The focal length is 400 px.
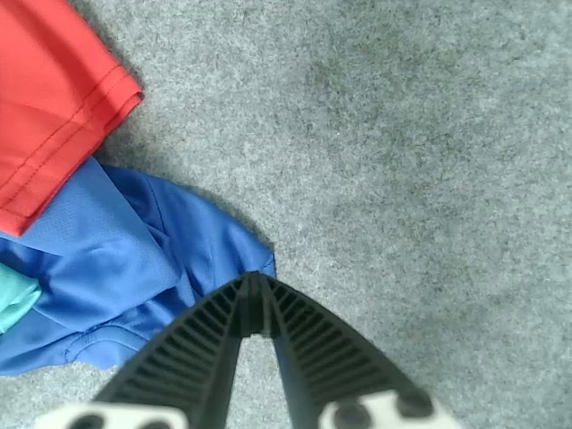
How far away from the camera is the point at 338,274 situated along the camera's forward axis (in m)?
0.250

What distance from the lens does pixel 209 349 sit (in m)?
0.092

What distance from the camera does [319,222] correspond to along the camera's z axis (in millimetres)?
245

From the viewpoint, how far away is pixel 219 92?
9.29 inches

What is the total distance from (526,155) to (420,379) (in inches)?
5.93

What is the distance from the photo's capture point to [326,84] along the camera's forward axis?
0.232 m

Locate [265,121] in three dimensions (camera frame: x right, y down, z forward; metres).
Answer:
(-0.011, -0.055, 0.237)

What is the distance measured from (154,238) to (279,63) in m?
0.121

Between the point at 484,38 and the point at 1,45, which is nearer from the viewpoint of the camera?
the point at 1,45

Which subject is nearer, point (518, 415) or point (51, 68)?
point (51, 68)

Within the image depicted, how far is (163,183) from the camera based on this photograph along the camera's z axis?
9.28 inches

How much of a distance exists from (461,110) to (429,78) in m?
0.026

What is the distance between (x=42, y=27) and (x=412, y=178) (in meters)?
0.218

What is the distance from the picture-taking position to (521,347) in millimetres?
252

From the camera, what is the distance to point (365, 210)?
0.243 metres

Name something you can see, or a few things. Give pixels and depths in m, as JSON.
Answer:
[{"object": "red shirt", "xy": [49, 98], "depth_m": 0.204}, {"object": "blue shirt", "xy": [107, 268], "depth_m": 0.218}]

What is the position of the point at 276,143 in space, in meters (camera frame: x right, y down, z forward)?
(-0.005, -0.042, 0.238)

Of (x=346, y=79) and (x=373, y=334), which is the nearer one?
(x=346, y=79)
